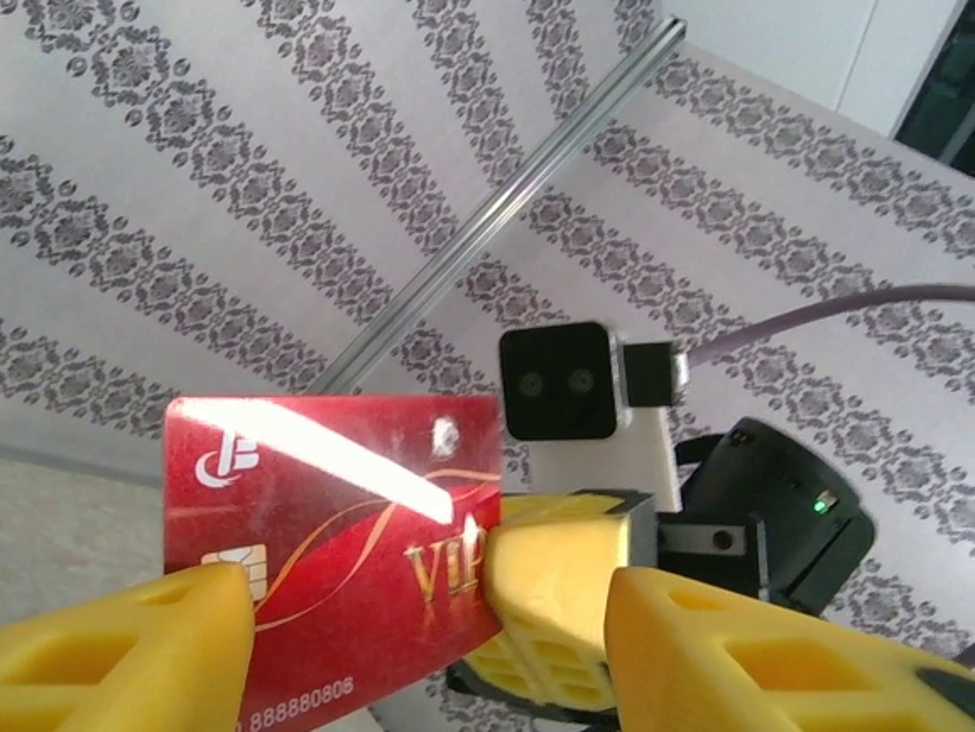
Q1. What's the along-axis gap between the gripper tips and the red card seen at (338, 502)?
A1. 2.1 cm

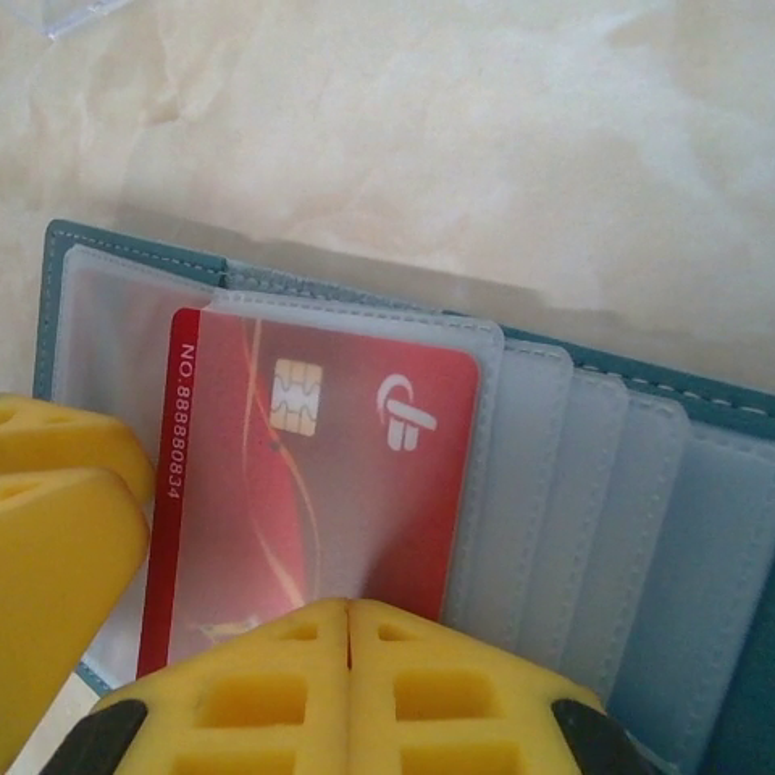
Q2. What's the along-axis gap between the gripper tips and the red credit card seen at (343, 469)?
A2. 1.0 cm

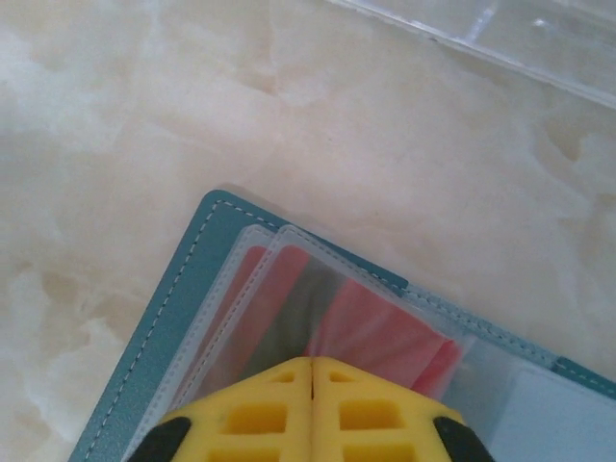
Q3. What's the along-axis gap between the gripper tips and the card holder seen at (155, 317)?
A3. 1.1 cm

